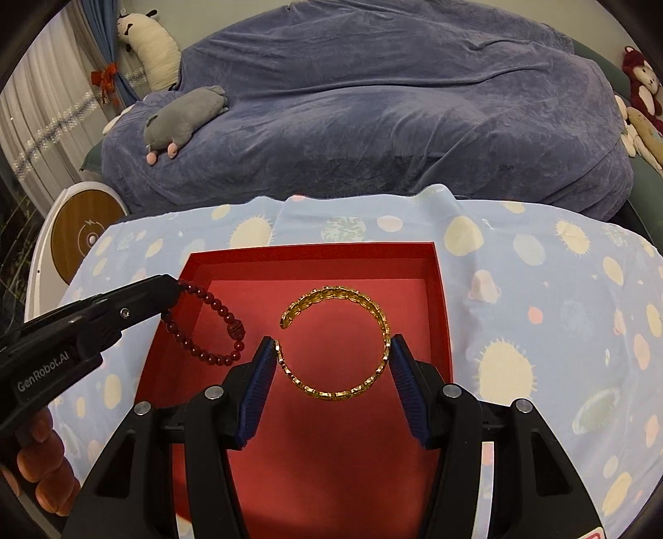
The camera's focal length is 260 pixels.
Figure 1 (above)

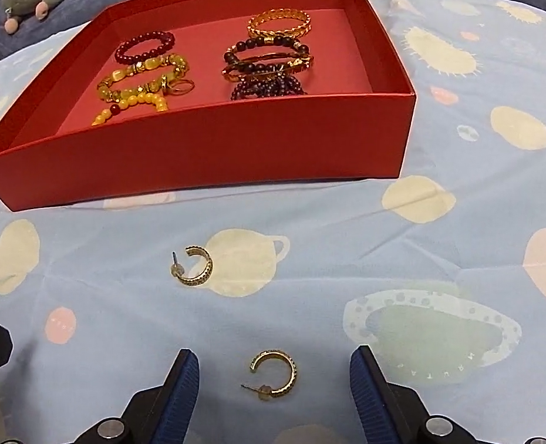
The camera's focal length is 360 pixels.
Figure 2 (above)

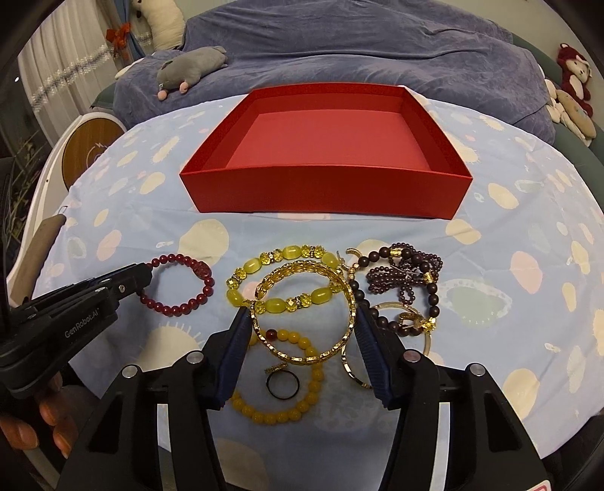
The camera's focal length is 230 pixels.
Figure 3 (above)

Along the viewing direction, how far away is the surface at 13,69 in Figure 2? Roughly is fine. 41 centimetres
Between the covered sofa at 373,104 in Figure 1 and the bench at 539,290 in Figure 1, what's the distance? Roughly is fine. 70 centimetres
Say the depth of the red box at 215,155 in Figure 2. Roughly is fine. 16 centimetres
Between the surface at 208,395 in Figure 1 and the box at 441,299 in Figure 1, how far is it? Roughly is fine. 15 centimetres
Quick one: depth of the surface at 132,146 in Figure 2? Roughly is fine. 16 centimetres
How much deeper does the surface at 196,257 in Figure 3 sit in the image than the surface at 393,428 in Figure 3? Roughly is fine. 8 centimetres
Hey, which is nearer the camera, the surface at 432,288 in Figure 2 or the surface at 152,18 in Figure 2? the surface at 432,288 in Figure 2
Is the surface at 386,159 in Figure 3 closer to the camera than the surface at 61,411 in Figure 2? no
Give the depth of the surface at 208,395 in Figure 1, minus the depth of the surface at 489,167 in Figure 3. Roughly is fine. -15 centimetres
